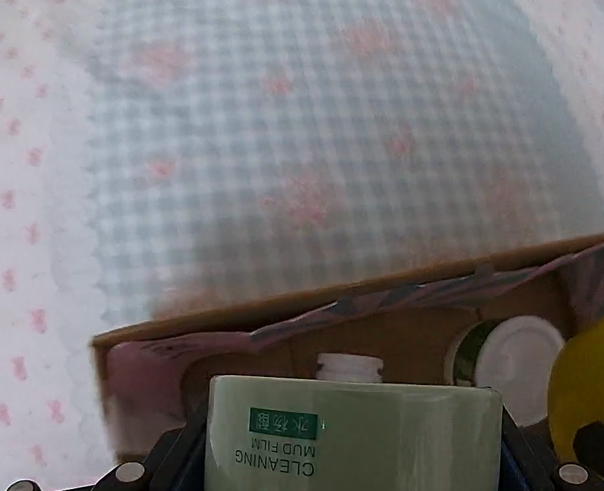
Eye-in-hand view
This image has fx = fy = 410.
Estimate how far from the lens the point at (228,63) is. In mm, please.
308
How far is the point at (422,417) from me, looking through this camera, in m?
0.068
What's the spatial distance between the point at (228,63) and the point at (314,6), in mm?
102
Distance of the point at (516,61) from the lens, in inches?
13.8
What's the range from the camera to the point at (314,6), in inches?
13.1
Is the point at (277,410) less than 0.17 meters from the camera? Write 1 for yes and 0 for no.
1
